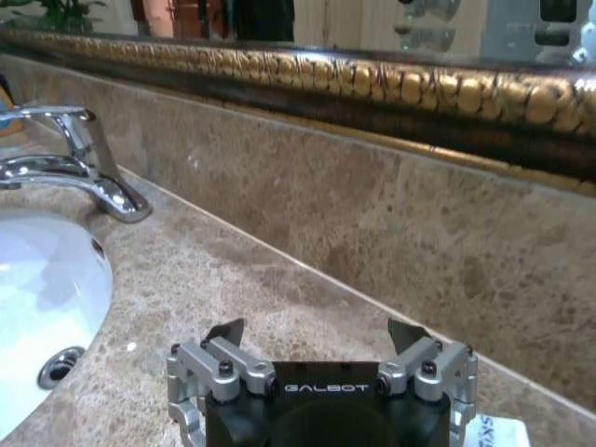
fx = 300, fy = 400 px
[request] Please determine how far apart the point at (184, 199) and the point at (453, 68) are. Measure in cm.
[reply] 41.0
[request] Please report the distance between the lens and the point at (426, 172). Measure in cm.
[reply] 24.8
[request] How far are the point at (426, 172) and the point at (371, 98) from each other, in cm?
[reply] 6.5
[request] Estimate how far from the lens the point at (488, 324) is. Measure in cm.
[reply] 25.4
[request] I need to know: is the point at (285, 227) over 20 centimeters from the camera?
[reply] yes
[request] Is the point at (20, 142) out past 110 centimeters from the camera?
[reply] no
